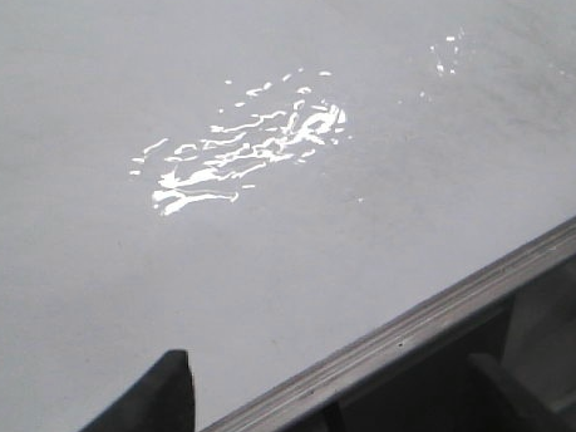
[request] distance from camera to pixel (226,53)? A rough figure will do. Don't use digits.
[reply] Eleven inches
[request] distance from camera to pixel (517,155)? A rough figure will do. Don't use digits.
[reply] Twelve inches
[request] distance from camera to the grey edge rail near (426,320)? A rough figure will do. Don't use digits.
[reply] Twelve inches
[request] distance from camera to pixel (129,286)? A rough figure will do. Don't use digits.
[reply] Eleven inches
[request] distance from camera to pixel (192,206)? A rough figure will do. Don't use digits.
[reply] Eleven inches
